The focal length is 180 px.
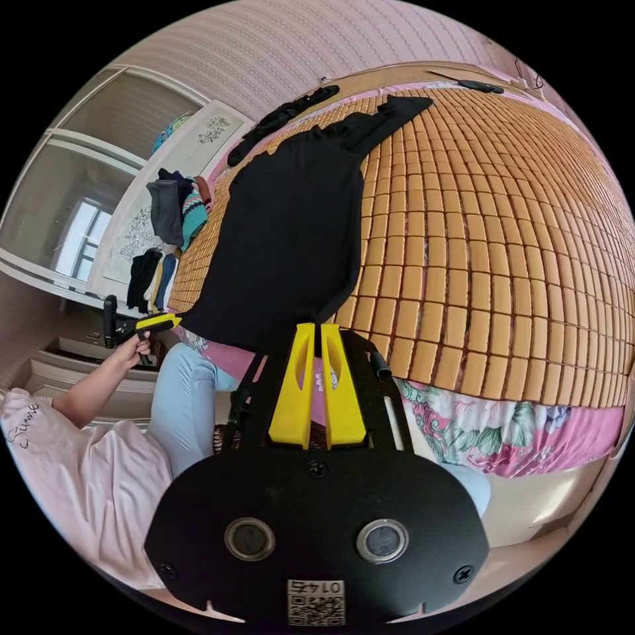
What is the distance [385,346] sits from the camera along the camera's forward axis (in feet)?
0.626

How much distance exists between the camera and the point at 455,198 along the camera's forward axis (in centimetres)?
16.5

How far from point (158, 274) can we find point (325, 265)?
0.932m

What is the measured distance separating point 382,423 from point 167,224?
101.3cm

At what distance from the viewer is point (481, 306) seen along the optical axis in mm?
142

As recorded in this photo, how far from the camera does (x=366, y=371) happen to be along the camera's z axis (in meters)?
0.081

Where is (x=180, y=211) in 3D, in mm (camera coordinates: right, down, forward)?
(-593, -478, 568)

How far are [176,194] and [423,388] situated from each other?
0.964 metres

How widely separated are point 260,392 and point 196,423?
0.454 m

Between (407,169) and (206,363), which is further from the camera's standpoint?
(206,363)

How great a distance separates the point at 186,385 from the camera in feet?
1.375

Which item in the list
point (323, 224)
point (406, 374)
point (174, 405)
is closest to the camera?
point (406, 374)

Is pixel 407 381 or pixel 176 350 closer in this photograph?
pixel 407 381

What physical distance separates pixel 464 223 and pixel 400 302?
131 millimetres

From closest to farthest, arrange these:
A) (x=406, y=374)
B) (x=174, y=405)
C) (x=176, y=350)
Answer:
(x=406, y=374), (x=174, y=405), (x=176, y=350)

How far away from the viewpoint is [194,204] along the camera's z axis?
1.932ft

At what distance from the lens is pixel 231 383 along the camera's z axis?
0.605 meters

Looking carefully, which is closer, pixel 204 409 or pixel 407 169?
pixel 407 169

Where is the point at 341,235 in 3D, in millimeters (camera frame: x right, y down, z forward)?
(32, -125, 241)

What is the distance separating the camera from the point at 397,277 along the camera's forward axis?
0.647 ft

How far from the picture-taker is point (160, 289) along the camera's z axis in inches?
27.85

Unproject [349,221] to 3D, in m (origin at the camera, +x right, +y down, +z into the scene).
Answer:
(0.043, -0.144, 0.236)

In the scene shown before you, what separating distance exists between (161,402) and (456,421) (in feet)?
1.967
